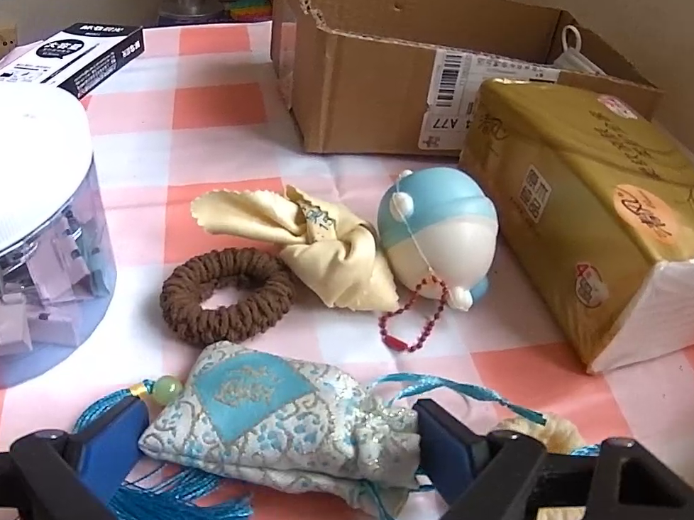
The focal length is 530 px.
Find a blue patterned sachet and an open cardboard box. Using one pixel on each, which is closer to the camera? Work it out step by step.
Blue patterned sachet: at (276, 419), depth ≈ 13.4 cm
Open cardboard box: at (415, 68), depth ≈ 23.4 cm
Depths: 13.4 < 23.4
Closer to the camera: blue patterned sachet
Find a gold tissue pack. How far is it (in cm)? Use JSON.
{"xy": [621, 224], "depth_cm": 15.4}
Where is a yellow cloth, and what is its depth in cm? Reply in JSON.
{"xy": [330, 245], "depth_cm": 18.6}
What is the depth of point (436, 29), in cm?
34.3
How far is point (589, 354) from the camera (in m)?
0.174
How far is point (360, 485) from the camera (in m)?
0.130
